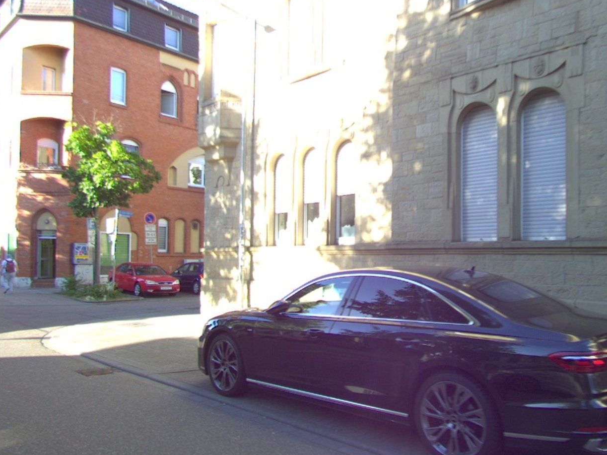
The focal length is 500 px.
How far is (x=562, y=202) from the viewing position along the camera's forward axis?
6.57 meters

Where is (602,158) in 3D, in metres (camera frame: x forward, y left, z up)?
(6.03, -3.83, 0.87)

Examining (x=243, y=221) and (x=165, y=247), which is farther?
(x=165, y=247)

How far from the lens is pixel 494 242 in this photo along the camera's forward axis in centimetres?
731

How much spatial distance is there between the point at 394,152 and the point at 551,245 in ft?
10.3

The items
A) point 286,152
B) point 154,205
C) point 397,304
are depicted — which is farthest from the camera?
point 154,205

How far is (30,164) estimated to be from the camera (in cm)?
2639

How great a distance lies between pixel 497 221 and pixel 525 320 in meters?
4.12

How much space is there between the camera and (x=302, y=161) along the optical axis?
11005 millimetres

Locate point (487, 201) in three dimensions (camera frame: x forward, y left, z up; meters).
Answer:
(7.43, -2.85, 0.39)

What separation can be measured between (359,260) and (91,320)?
8522 millimetres

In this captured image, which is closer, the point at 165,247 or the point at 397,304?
the point at 397,304

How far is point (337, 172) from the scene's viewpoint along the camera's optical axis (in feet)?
33.8

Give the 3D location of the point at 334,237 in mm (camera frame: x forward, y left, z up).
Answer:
(10186, -654, -216)

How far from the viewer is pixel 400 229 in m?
8.35

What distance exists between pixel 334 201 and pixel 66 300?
15.1 metres

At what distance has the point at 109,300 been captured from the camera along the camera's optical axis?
20469mm

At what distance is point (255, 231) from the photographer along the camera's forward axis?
11.8 metres

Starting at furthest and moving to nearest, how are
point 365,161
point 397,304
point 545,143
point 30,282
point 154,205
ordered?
point 154,205 → point 30,282 → point 365,161 → point 545,143 → point 397,304

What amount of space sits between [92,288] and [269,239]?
41.6 ft

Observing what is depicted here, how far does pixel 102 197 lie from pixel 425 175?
17115mm

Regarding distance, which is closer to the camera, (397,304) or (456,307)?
(456,307)

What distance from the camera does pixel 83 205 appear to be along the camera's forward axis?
22161 mm
